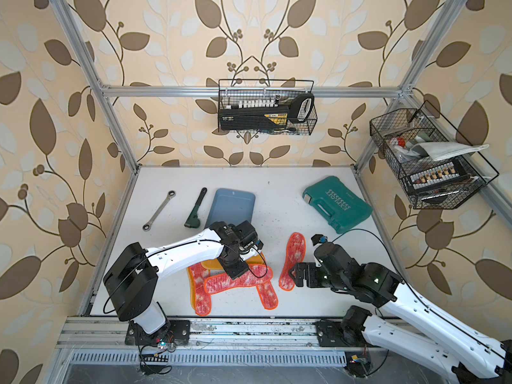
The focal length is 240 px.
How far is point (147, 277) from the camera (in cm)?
42.8
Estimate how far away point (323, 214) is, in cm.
101.9
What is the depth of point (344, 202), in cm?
102.1
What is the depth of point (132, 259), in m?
0.452
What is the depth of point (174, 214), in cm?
104.8
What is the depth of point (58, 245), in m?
0.752
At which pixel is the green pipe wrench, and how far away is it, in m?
(193, 221), 1.011 m
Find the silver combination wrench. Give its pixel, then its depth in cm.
(147, 227), 100.2 cm
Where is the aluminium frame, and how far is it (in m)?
(130, 161), 1.206 m
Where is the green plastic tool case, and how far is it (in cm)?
(345, 211), 99.9 cm
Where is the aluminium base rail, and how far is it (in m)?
(214, 341), 0.743 m
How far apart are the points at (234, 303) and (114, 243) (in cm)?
54.2
